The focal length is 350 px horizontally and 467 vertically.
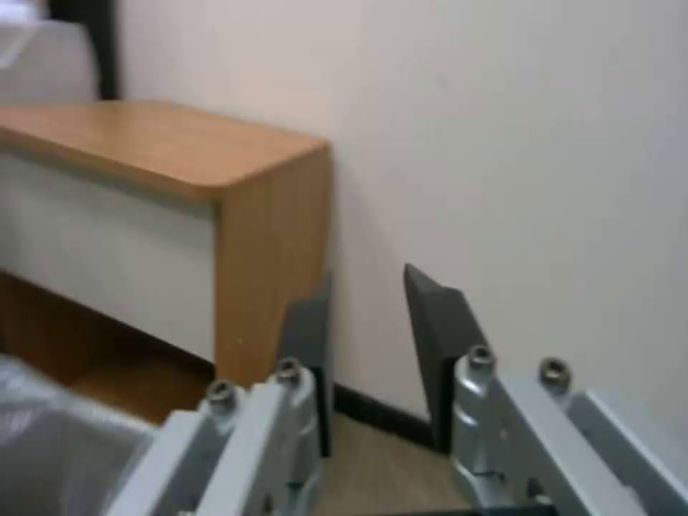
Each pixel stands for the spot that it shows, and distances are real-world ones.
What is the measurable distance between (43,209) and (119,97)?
408mm

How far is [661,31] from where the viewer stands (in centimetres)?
47.4

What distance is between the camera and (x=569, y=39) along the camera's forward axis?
506 millimetres

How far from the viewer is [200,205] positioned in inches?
14.24

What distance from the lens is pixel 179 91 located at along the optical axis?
723mm

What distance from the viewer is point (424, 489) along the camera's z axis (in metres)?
0.687

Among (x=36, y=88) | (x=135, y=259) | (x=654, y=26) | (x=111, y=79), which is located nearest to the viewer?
(x=135, y=259)

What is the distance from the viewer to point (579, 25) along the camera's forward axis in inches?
19.61

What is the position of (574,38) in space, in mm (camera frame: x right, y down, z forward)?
(335, -242, 504)

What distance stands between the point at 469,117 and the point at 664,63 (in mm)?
258

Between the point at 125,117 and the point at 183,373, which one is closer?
the point at 125,117

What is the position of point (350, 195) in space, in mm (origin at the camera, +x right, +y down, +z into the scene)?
(12, -93, 673)

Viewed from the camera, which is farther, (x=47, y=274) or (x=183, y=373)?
(x=183, y=373)

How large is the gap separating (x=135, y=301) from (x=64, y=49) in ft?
1.520

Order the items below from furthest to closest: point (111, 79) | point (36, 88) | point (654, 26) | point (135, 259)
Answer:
point (111, 79) > point (36, 88) > point (654, 26) > point (135, 259)

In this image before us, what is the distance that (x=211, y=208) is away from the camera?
35.9 cm

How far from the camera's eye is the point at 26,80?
568 millimetres

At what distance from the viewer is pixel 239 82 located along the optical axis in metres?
0.678

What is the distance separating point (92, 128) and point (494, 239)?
2.048 feet

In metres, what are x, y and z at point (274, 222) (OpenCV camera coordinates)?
(-0.094, -0.038, 0.474)

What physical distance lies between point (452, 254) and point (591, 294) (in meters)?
0.233

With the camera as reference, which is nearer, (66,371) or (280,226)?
(280,226)

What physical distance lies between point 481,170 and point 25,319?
76.1 cm
